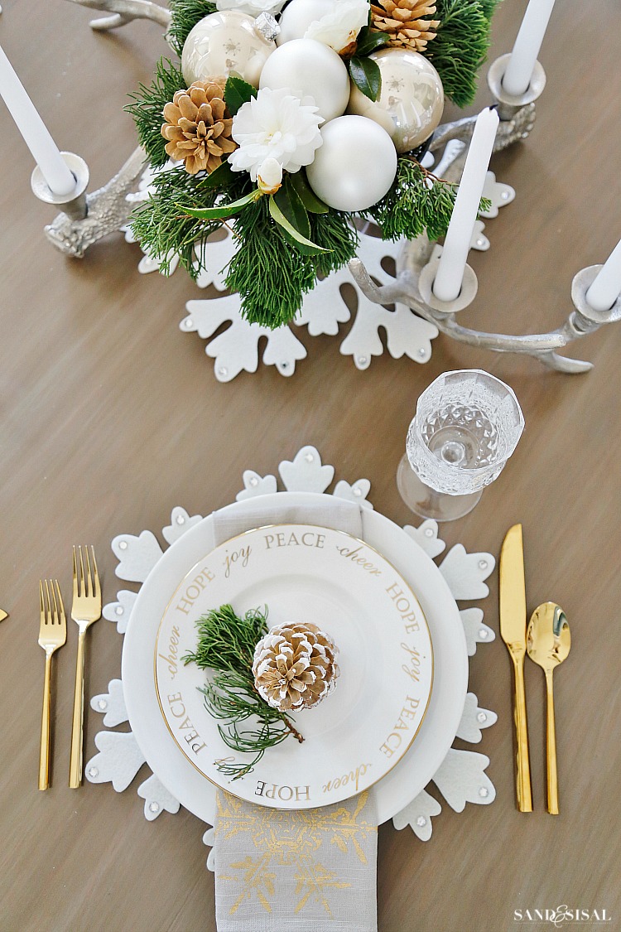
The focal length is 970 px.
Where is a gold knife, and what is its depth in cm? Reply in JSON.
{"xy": [517, 648], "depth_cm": 78.6}
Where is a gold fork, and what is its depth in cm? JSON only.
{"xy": [84, 620], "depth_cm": 79.8}
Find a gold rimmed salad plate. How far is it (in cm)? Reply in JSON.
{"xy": [358, 633], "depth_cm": 77.1}
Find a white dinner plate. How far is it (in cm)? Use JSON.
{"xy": [404, 565], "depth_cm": 78.5}
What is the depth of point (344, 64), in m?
0.682
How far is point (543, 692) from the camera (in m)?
0.786
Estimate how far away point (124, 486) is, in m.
0.829
